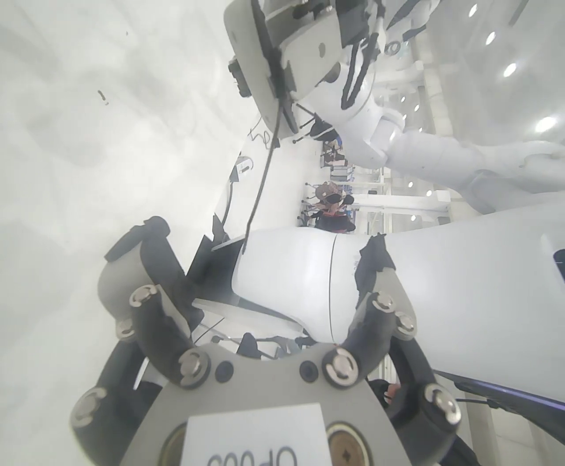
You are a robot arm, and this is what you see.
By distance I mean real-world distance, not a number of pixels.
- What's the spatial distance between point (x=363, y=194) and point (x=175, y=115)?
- About 492.7 cm.
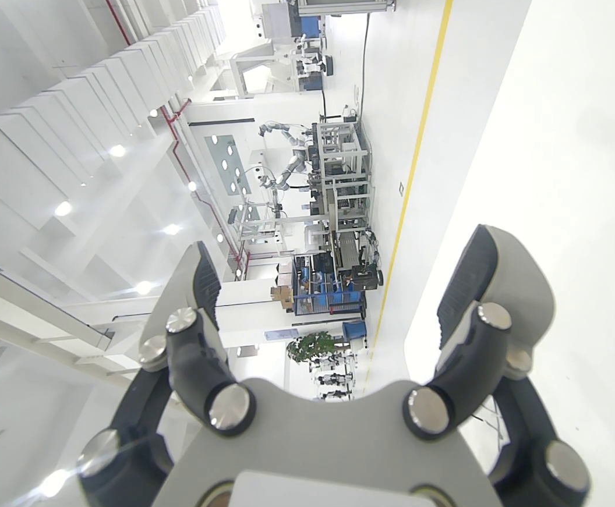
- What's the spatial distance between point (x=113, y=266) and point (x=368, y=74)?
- About 534.3 cm.
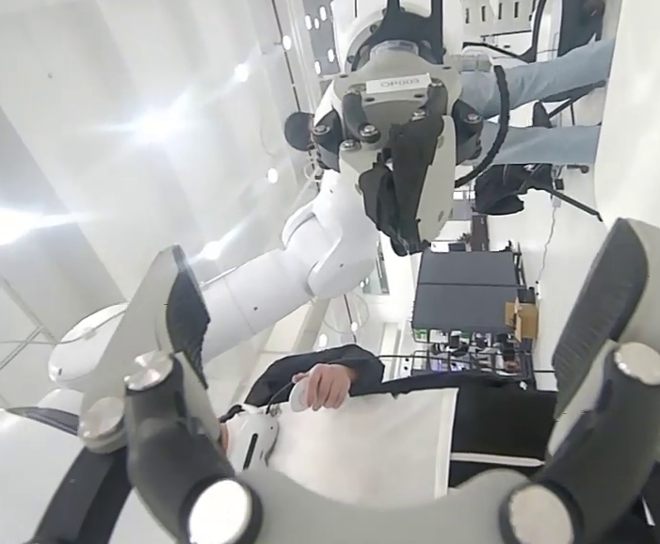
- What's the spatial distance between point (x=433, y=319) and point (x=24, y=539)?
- About 422.5 cm.
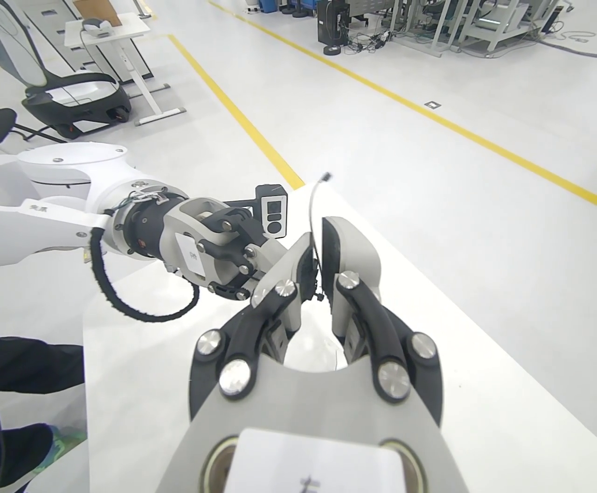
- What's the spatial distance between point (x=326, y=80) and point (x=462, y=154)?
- About 180.5 cm.
